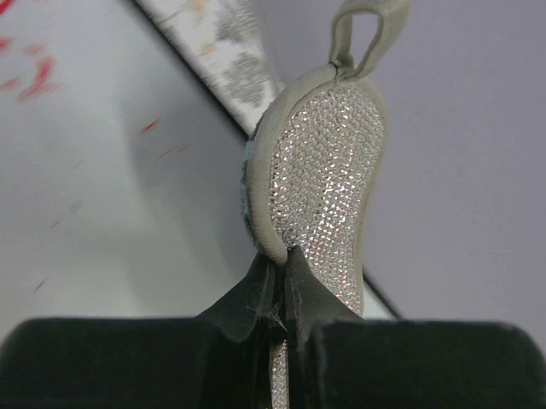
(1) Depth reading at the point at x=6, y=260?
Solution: ~169 mm
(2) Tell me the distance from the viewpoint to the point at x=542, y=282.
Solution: ~347 mm
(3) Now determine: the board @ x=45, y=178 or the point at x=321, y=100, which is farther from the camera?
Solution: the board @ x=45, y=178
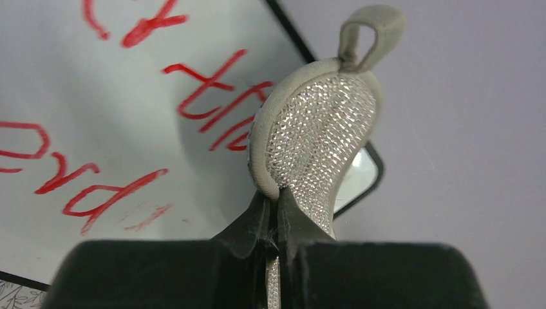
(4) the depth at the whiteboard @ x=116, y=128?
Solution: ~128 mm
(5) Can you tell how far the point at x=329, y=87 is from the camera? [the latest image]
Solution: ~131 mm
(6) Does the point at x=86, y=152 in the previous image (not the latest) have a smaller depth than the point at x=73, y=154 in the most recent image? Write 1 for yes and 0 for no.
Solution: 0
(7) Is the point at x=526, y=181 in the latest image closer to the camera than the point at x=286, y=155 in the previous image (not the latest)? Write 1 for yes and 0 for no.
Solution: 0
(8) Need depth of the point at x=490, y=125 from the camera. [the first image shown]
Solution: ~335 mm
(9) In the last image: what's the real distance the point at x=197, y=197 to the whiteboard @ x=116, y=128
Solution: ~57 mm
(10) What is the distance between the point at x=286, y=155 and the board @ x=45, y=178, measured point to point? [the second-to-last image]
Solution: ~107 mm
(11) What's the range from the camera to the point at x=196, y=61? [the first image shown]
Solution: ~351 mm
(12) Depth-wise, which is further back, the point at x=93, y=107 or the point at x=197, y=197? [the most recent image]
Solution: the point at x=197, y=197
